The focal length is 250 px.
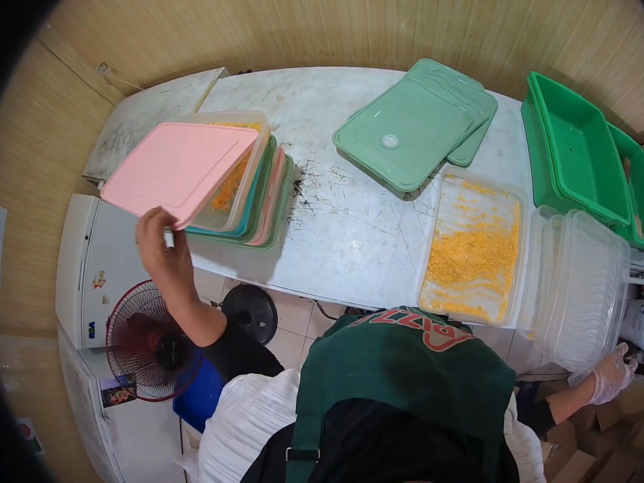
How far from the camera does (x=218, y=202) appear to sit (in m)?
0.387

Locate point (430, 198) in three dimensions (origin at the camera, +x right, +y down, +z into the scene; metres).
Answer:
(0.231, -0.094, 0.485)

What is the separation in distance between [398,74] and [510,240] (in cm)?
55.0

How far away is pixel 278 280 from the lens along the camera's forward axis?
1.729 feet

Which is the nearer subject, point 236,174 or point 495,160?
point 236,174

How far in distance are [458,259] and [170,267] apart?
0.474 meters

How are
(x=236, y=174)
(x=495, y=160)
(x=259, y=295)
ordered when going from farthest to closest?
(x=259, y=295), (x=495, y=160), (x=236, y=174)

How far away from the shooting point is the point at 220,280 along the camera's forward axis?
5.003 ft

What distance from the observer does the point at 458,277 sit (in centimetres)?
42.9

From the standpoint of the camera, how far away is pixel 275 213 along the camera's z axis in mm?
498

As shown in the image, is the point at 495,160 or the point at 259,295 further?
the point at 259,295

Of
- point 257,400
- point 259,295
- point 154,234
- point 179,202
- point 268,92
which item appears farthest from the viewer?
point 259,295

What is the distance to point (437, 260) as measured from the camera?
0.443m

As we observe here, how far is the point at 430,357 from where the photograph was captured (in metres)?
0.204

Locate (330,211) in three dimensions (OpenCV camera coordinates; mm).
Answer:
(17, -64, 526)

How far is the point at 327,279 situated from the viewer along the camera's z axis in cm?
50.3

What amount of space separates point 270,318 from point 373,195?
3.536ft

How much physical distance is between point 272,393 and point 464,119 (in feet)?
2.158

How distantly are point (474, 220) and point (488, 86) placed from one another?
1.933 feet

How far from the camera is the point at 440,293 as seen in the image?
44.5cm

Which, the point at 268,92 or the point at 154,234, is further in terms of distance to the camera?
the point at 268,92

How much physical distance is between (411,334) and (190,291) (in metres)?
0.262

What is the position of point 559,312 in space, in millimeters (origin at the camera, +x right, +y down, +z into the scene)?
(415, 128, 269)
